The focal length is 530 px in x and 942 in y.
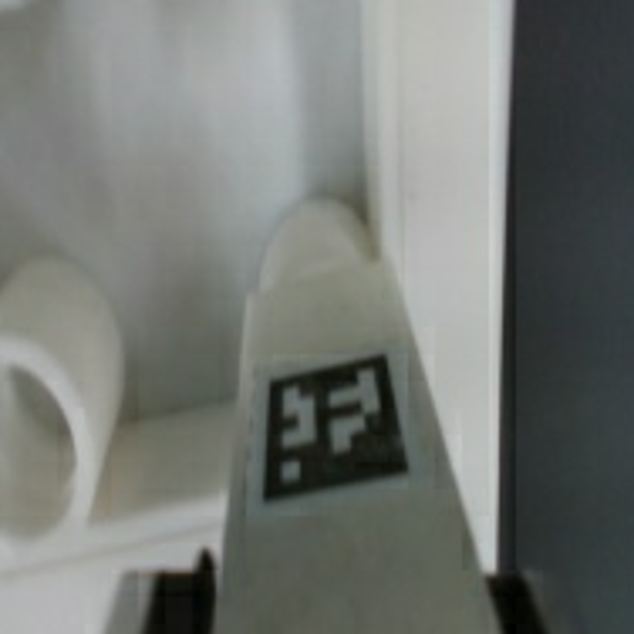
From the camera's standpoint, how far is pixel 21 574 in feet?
0.415

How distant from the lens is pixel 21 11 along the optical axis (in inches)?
4.71

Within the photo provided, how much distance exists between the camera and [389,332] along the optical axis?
0.088 m

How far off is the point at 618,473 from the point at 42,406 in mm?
167

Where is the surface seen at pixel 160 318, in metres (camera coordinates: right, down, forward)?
(-0.041, 0.000, 0.139)

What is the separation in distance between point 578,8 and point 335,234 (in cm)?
6.7

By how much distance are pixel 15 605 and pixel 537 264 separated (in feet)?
0.466

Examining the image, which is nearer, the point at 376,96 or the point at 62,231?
the point at 376,96

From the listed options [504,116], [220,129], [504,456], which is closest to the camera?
[504,116]

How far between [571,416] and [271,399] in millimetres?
111

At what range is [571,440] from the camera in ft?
0.524

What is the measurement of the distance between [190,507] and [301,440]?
57 millimetres

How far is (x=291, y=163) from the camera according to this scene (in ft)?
0.433

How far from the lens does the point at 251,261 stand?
137 mm

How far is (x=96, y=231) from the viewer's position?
0.132 m

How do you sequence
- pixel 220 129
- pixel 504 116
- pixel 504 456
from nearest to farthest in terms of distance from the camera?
pixel 504 116, pixel 220 129, pixel 504 456

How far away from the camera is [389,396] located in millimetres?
79

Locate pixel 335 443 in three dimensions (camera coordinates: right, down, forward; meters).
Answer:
(0.003, 0.010, 0.075)

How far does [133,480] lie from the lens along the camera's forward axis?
0.131 meters

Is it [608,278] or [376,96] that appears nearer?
[376,96]

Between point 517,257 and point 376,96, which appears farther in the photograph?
point 517,257

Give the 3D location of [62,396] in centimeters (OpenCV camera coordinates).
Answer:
(-5.5, 1.0, 11.5)

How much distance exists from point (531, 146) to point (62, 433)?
0.426 ft
